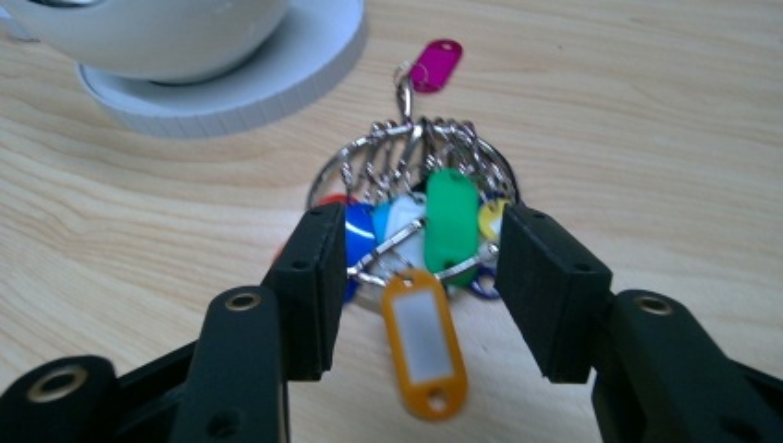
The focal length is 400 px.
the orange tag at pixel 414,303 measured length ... 48 millimetres.
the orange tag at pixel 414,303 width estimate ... 21 millimetres.
